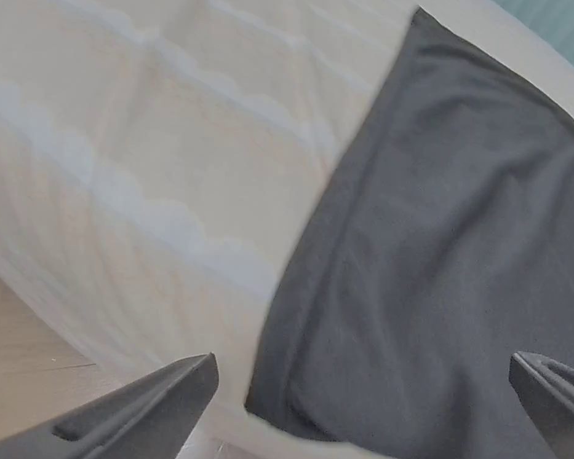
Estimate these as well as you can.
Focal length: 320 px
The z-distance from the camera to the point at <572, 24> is 93 centimeters.
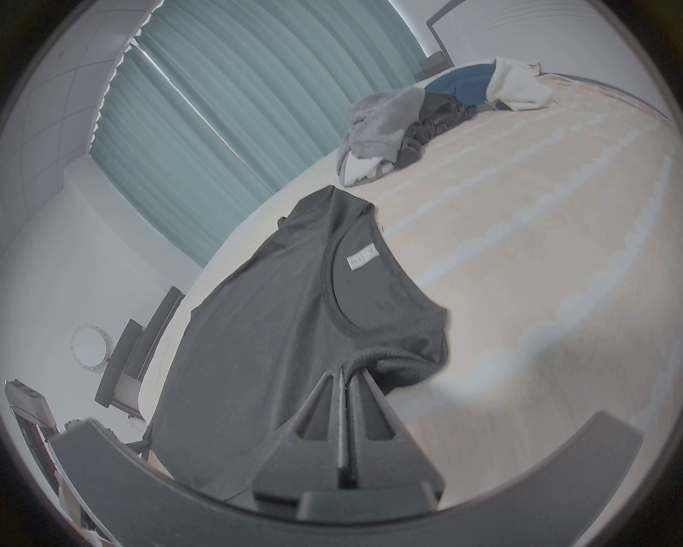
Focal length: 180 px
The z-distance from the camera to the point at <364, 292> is 16 centimeters.
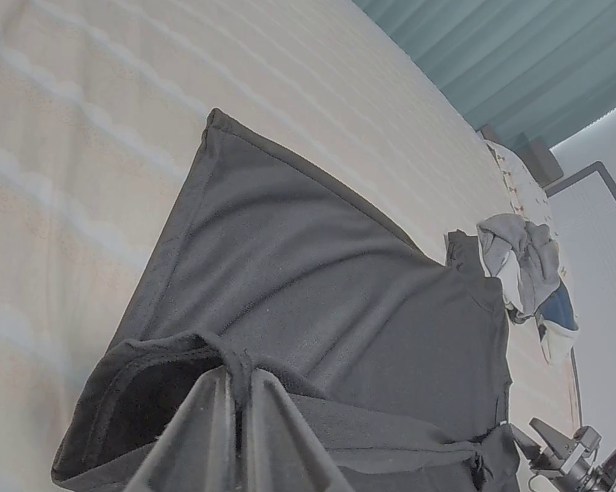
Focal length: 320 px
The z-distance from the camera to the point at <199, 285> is 20 centimeters.
